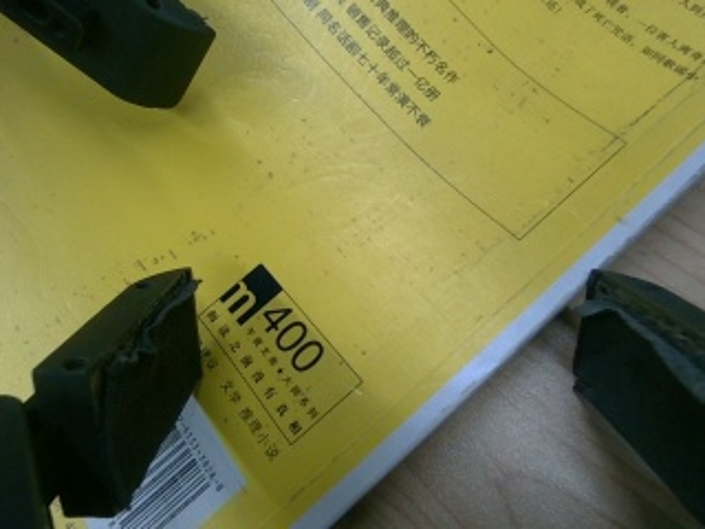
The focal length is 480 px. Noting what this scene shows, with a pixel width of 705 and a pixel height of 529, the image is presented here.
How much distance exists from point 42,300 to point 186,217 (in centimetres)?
4.1

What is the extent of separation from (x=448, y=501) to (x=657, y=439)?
0.152ft

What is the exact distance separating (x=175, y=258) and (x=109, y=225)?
0.023m

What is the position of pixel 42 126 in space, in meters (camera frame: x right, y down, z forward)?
(-0.093, -0.041, 0.141)

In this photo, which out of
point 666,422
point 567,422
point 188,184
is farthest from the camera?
point 188,184

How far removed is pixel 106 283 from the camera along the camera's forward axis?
114 millimetres

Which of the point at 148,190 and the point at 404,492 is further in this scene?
the point at 148,190

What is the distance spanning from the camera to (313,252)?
124mm

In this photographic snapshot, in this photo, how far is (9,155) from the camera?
0.137m

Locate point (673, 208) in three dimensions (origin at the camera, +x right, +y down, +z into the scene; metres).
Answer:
(0.077, -0.013, 0.115)

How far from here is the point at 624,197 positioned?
0.382 feet

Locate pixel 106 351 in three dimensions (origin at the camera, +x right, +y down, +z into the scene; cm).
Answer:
(-3.3, 1.2, 6.4)

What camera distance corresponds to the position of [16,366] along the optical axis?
111 mm

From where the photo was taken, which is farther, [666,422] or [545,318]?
[545,318]

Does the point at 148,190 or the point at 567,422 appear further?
the point at 148,190

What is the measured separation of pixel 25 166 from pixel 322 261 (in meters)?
0.091

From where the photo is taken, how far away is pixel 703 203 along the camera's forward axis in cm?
11.4

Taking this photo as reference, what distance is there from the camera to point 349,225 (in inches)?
4.97

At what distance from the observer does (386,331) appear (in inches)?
4.56

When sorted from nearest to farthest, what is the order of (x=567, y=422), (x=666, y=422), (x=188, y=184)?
(x=666, y=422)
(x=567, y=422)
(x=188, y=184)

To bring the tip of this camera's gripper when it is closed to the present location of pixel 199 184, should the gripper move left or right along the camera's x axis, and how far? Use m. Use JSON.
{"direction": "left", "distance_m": 0.047}

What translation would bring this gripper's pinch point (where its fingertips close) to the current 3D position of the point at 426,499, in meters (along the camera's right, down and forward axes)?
(0.009, 0.043, -0.012)

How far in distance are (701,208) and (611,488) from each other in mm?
68

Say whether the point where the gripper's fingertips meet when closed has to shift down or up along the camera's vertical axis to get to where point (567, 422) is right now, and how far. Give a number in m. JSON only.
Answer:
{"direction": "down", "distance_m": 0.027}

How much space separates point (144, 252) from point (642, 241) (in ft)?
0.392

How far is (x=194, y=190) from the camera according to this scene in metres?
0.124

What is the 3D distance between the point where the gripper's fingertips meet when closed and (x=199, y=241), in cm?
4.6
